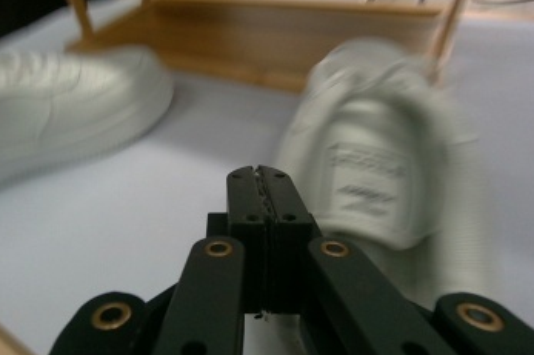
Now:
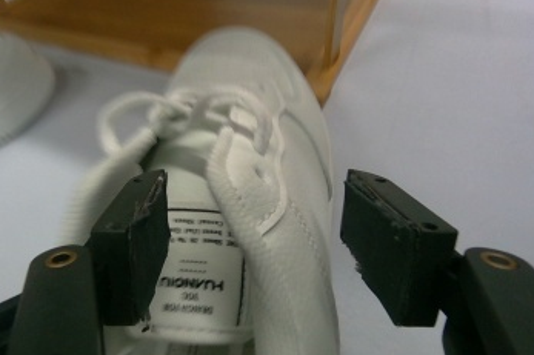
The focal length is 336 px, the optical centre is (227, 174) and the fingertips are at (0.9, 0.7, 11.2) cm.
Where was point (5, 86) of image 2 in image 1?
[142, 92]
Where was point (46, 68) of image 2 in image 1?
[170, 81]
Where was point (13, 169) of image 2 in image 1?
[144, 166]
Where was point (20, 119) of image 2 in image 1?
[147, 122]
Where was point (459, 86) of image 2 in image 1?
out of view
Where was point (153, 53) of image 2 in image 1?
[261, 72]
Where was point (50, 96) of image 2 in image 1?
[168, 106]
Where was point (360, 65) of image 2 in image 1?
[454, 86]
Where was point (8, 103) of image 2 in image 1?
[141, 107]
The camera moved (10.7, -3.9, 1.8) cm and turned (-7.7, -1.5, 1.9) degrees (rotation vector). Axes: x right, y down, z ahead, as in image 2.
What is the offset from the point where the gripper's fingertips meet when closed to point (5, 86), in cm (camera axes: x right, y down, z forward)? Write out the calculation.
Same point in image 1: (142, 92)
Lens distortion: small
Corrected for the turn = (142, 92) rotated by (7.7, 1.5, -1.9) degrees = (144, 46)
Disparity in x = 144 - 5 = 139 px
Pixels from centre = 144 - 227 = -83 px
Depth = (focal length · move right - pixels from centre · move ahead) / disparity = (336 · 10.7 - (-83) · 1.8) / 139 = (3595.2 - (-149.4)) / 139 = 3744.6 / 139 = 26.9 cm
Right of the camera ≈ -17.9 cm
Down from the camera ≈ -7.2 cm
From the fingertips = (right, down, depth) - fingertips = (-17.9, -7.2, 26.9) - (0.9, 0.7, 11.2) = (-18.8, -7.9, 15.7) cm
Is that point where the fingertips would close? no
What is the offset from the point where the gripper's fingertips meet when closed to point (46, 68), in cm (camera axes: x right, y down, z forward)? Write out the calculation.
Same point in image 1: (170, 81)
Lens distortion: small
Corrected for the turn = (170, 81) rotated by (7.7, 1.5, -1.9) degrees = (173, 33)
Disparity in x = 173 - 46 = 127 px
Pixels from centre = 173 - 227 = -54 px
Depth = (focal length · move right - pixels from centre · move ahead) / disparity = (336 · 10.7 - (-54) · 1.8) / 127 = (3595.2 - (-97.2)) / 127 = 3692.4 / 127 = 29.1 cm
Right of the camera ≈ -15.8 cm
Down from the camera ≈ -9.3 cm
From the fingertips = (right, down, depth) - fingertips = (-15.8, -9.3, 29.1) - (0.9, 0.7, 11.2) = (-16.7, -10.0, 17.9) cm
Is that point where the fingertips would close? no
